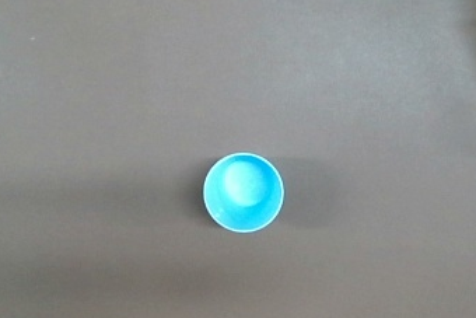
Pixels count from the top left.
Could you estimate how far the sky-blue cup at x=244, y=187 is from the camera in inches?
23.3

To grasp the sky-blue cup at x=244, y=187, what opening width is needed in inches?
3.3

